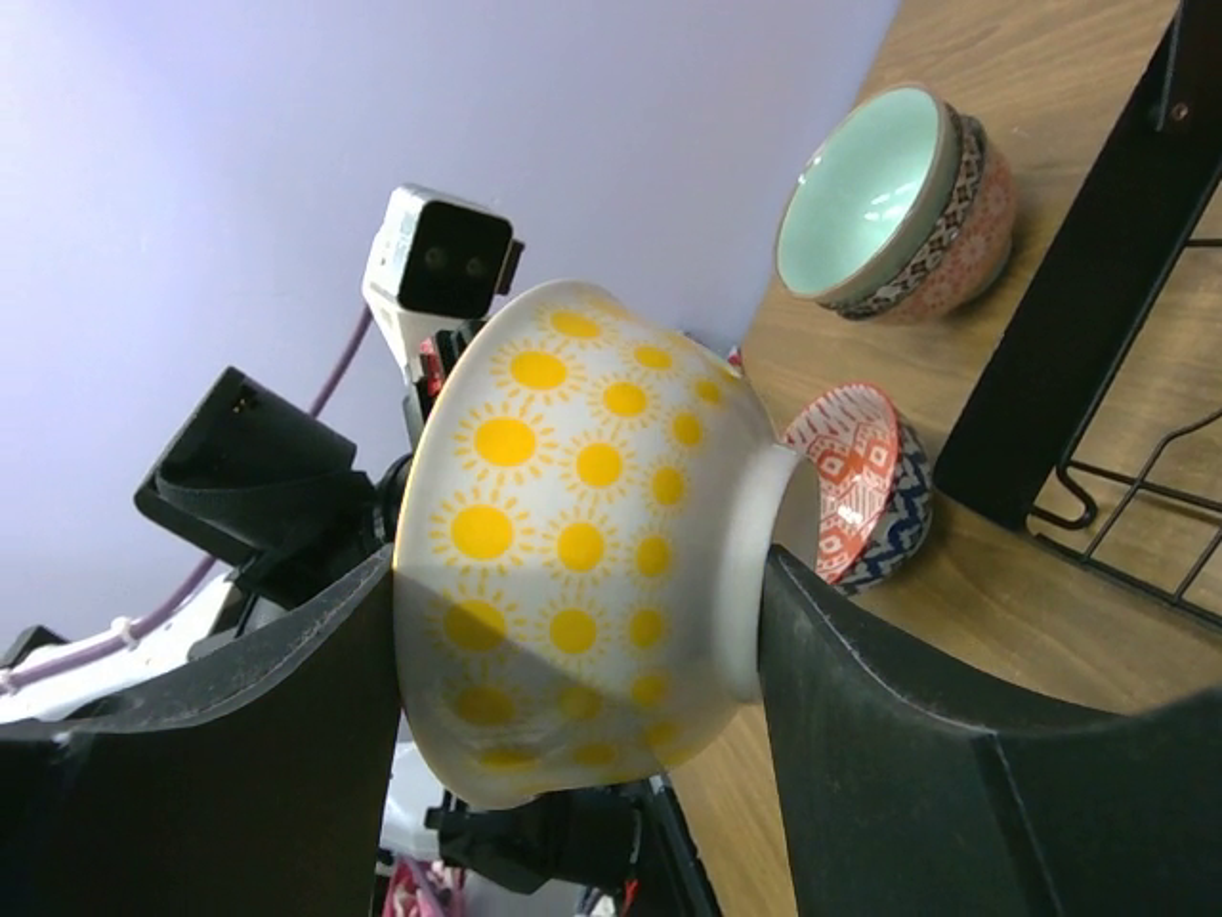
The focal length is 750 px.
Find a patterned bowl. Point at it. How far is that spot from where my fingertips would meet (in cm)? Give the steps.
Where the fingertips would meet: pixel (585, 561), depth ≈ 14.9 cm
Patterned bowl: pixel (867, 453), depth ≈ 41.0 cm
Ahead = object depth − fingertip depth = 41.0 − 14.9 = 26.1 cm
Right of the fingertips ≈ 14.4 cm
Down from the fingertips ≈ -2.4 cm
Total distance = √(ahead² + right² + down²) = √(26.1² + 14.4² + (-2.4)²) = 29.9 cm
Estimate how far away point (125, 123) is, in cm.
59.4
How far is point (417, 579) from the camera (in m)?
0.124
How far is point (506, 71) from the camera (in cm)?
63.7
